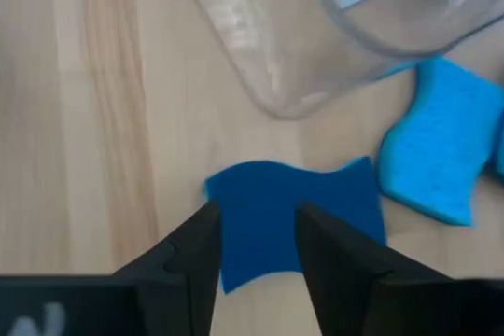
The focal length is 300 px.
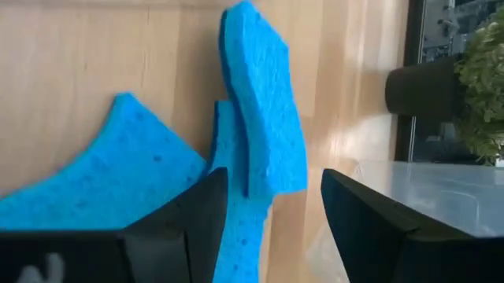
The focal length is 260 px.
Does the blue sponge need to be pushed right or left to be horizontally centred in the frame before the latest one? left
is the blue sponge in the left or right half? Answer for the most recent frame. left
